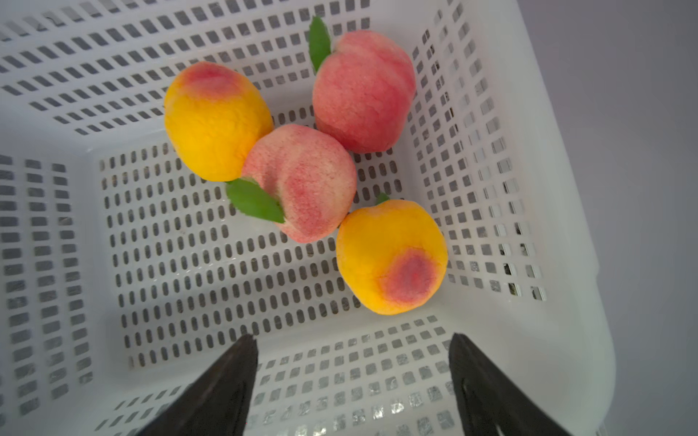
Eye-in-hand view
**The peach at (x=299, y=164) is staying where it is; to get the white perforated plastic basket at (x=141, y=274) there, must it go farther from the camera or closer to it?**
closer

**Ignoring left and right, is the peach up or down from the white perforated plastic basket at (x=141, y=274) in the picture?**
up

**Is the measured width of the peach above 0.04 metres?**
yes

